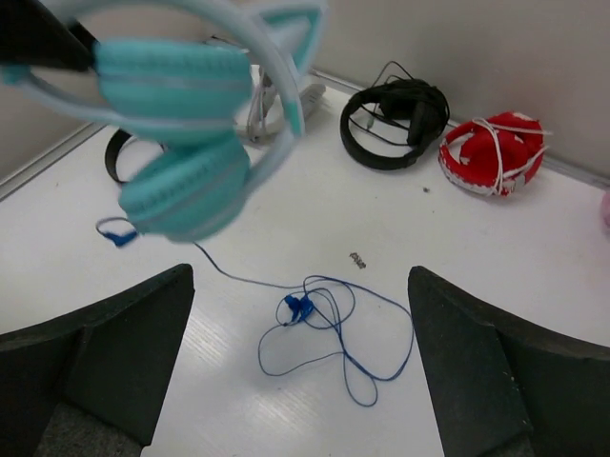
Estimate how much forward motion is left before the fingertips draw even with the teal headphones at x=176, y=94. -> Something like 9.7 centimetres.
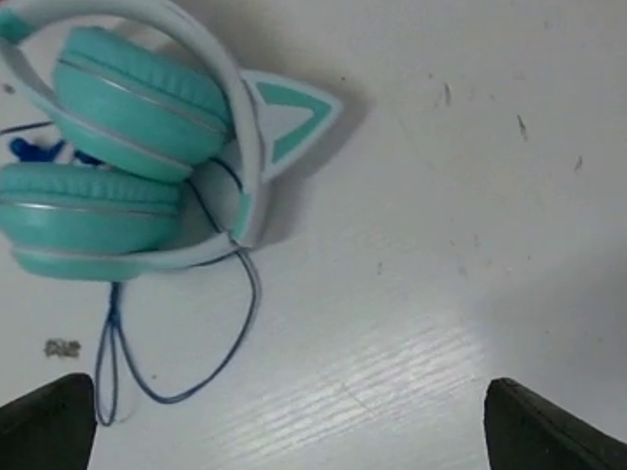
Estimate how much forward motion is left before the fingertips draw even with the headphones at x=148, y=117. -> Something like 16.8 centimetres.
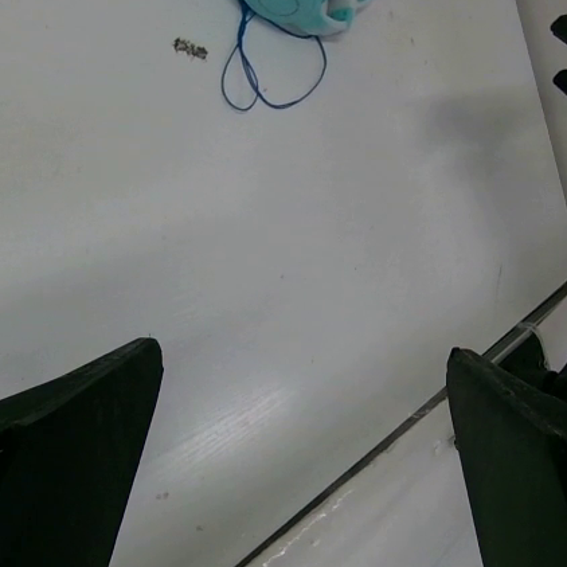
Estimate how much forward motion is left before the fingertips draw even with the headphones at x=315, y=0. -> Something like 36.6 centimetres.
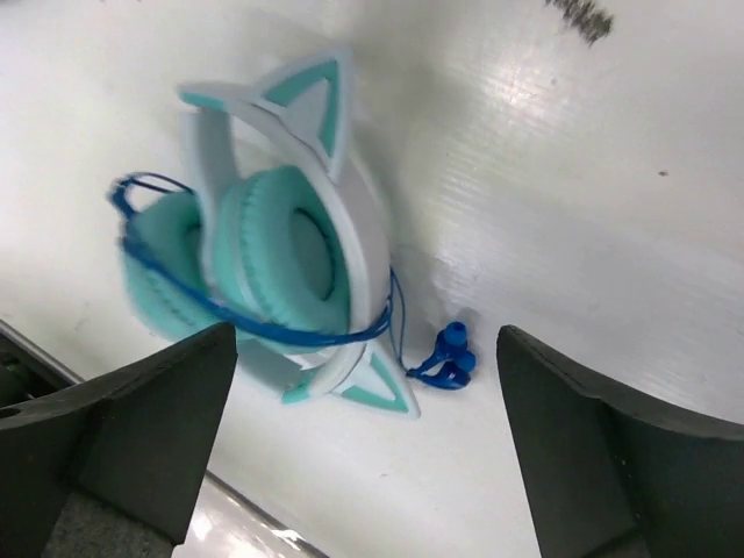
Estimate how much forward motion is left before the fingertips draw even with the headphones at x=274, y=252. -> Something like 4.6 centimetres.
